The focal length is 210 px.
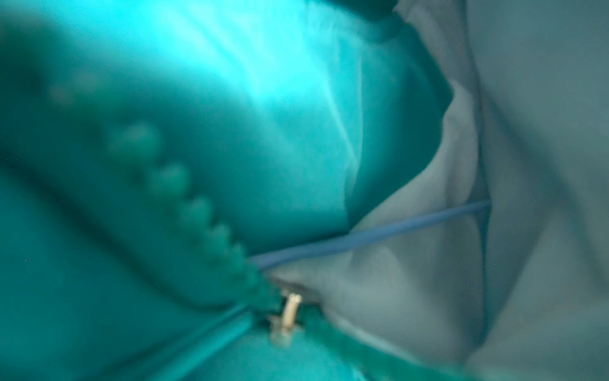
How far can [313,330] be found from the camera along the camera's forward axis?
0.090 meters

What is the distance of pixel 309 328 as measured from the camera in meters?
0.091

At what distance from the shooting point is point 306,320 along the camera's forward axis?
0.305 feet

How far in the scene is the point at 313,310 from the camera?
9.7cm

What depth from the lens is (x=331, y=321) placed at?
97mm

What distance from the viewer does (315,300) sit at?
0.326ft
